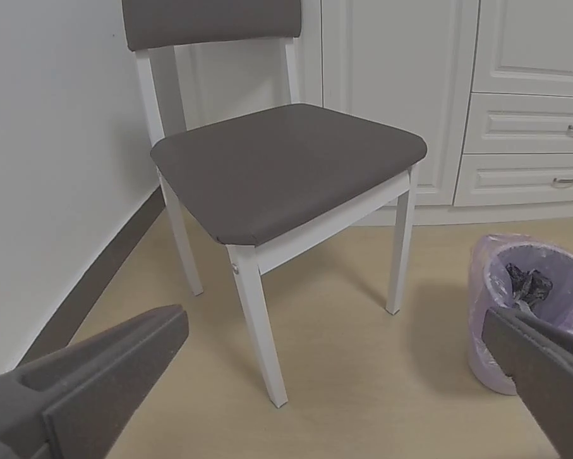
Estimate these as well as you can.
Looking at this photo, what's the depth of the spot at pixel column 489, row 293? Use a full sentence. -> The camera's distance to the spot at pixel column 489, row 293 comes out to 47.6 centimeters.
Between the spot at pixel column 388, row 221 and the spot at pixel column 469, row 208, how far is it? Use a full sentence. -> In the real scene, the spot at pixel column 469, row 208 and the spot at pixel column 388, row 221 are separated by 26.7 centimeters, point to point.
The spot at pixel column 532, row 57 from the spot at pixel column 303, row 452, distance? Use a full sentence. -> The spot at pixel column 303, row 452 lies at a distance from the spot at pixel column 532, row 57 of about 103.7 centimeters.
